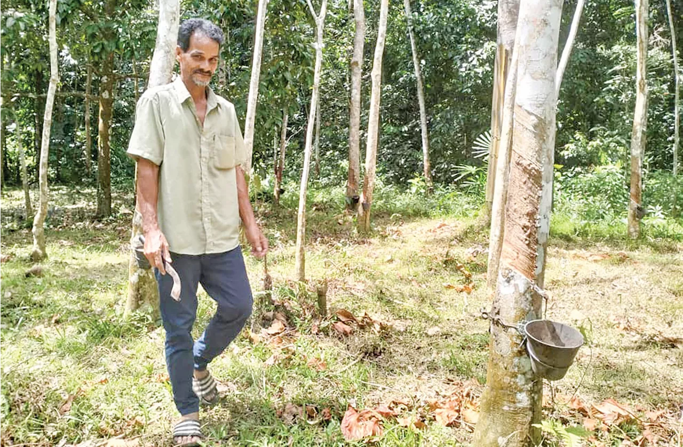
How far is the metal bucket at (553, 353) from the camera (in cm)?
218.2
